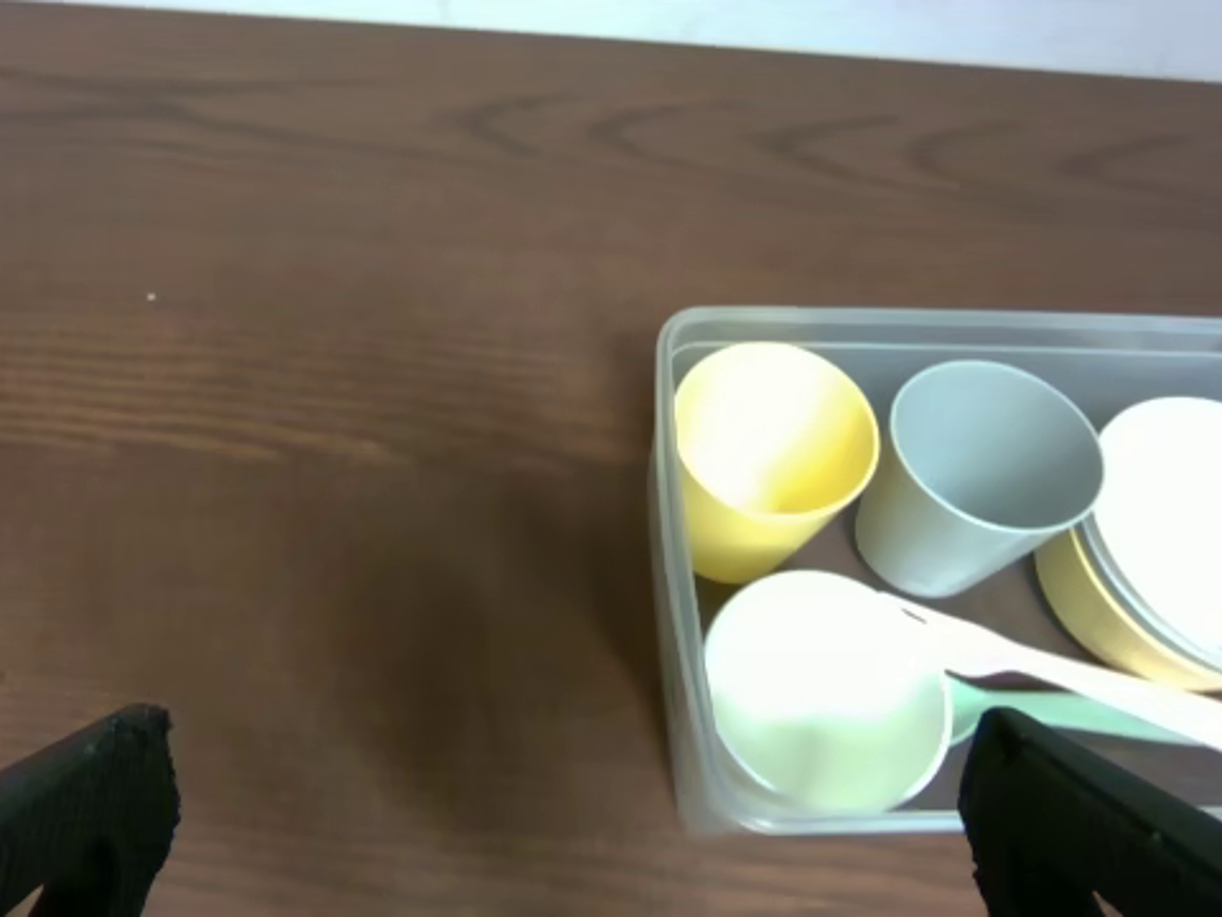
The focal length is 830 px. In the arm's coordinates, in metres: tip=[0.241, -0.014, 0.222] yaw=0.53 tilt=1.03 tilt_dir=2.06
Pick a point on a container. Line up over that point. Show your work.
Container: at (675, 510)
Spot straight below the gripper: (503, 908)
Offset right in the picture ≈ 0.048 m
Offset up in the picture ≈ 0.108 m
Picture right, in the arm's axes = (cos(yaw), sin(yaw)) = (cos(0.53), sin(0.53)) = (0.863, 0.506)
Picture up, in the arm's axes = (-sin(yaw), cos(yaw)) = (-0.506, 0.863)
Move = offset right * picture right + offset up * picture up = 0.048 * (0.863, 0.506) + 0.108 * (-0.506, 0.863) = (-0.013, 0.117) m
Target = tip + move = (0.241, -0.014) + (-0.013, 0.117) = (0.228, 0.103) m
Distance to move = sqrt((-0.013)^2 + 0.117^2) = 0.118 m
Lined up before moving (within 0.02 m)? 0.118 >= 0.02, so no
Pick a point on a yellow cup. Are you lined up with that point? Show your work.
Yellow cup: at (767, 454)
Spot straight below the gripper: (503, 908)
Offset right in the picture ≈ 0.106 m
Offset up in the picture ≈ 0.175 m
Picture right, in the arm's axes = (cos(yaw), sin(yaw)) = (cos(0.53), sin(0.53)) = (0.863, 0.506)
Picture up, in the arm's axes = (-sin(yaw), cos(yaw)) = (-0.506, 0.863)
Move = offset right * picture right + offset up * picture up = 0.106 * (0.863, 0.506) + 0.175 * (-0.506, 0.863) = (0.003, 0.205) m
Target = tip + move = (0.241, -0.014) + (0.003, 0.205) = (0.244, 0.191) m
Distance to move = sqrt(0.003^2 + 0.205^2) = 0.205 m
Lined up (within 0.02 m)? 0.205 >= 0.02, so no
